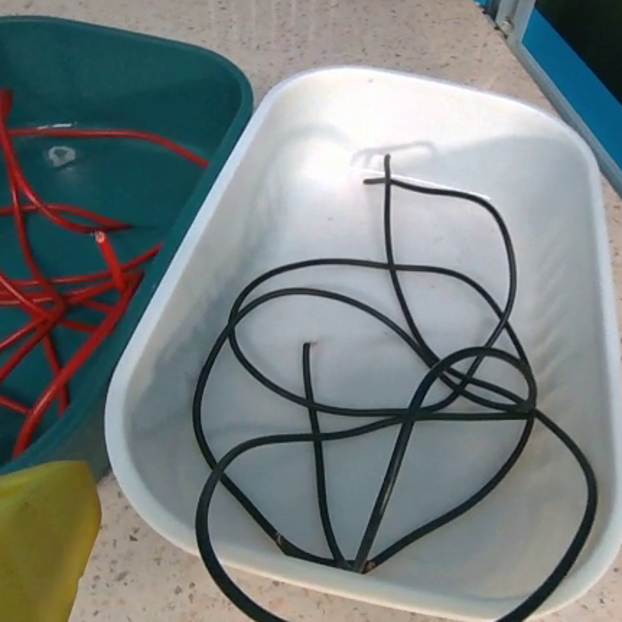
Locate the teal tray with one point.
(107, 71)
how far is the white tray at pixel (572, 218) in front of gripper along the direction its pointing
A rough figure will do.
174mm.
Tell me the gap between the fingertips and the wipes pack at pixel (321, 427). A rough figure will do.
No wipes pack in view, so I can't say.
